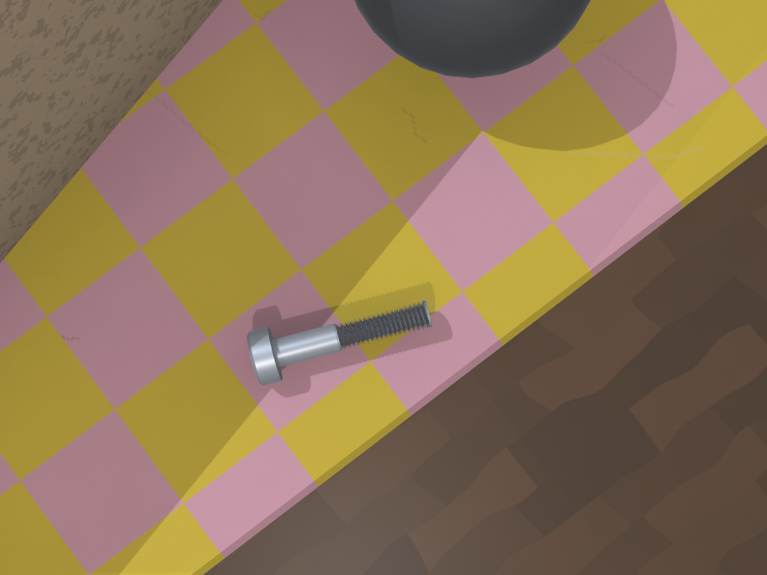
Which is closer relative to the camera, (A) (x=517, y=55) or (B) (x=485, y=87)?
(A) (x=517, y=55)

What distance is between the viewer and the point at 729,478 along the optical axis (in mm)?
945

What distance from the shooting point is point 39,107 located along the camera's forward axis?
0.271 meters

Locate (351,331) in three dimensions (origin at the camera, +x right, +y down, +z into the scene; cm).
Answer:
(-0.9, 1.2, 30.7)

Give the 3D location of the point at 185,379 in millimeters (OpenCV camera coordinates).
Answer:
(-55, 26, 317)

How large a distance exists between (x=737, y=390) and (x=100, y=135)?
0.747 meters

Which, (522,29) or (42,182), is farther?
(42,182)

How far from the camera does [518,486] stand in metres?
0.944

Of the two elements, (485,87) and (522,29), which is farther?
(485,87)

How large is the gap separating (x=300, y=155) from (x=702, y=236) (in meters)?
0.704

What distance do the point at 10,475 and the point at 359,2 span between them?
6.26 inches

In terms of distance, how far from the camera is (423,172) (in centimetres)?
32.2

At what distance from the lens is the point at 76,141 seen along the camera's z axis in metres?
0.306

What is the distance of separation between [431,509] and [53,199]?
669 mm

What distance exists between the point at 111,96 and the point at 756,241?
76.3cm

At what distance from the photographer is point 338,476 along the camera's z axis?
0.945 meters

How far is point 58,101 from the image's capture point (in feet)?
0.913

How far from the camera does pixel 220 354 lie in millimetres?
318

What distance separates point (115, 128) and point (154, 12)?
0.147 feet

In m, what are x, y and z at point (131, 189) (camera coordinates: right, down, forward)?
(-0.071, -0.028, 0.322)

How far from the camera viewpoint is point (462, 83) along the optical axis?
0.325m
